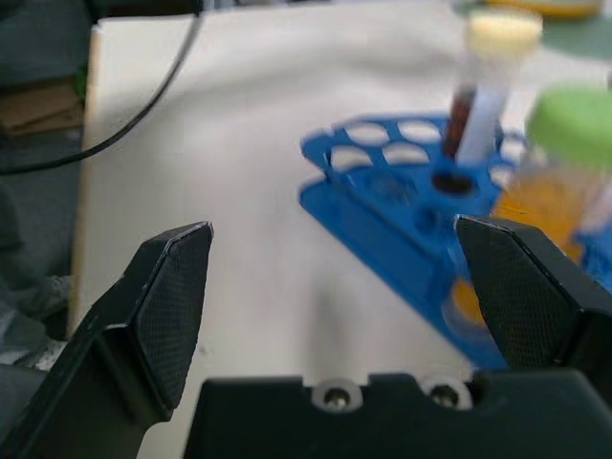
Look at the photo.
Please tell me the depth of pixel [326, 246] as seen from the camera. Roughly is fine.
About 0.23 m.

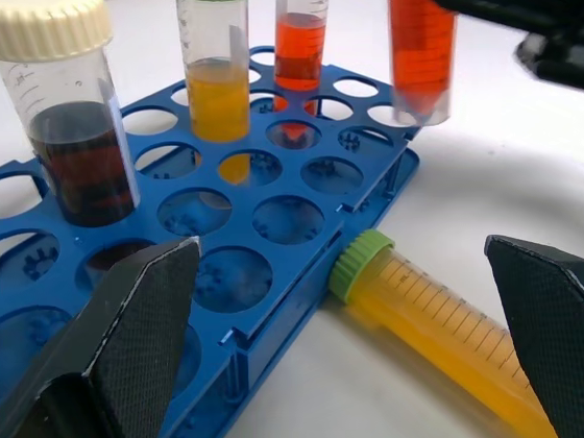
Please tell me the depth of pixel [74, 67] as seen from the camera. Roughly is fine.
About 0.11 m.

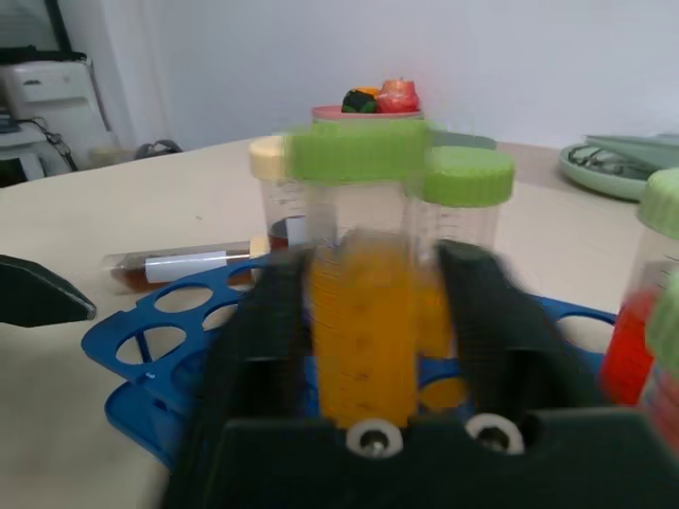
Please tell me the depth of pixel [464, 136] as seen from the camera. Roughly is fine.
About 0.71 m.

